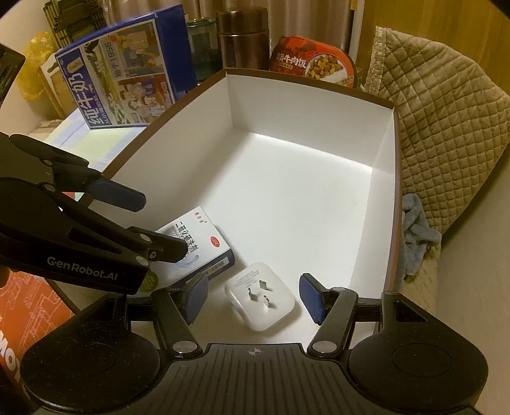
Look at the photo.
The distance between the lens and the cardboard box at (128, 71) is 31 cm.
The real width of the white plug adapter is roughly 5 cm.
The white plug adapter has a depth from the camera of 21 cm.
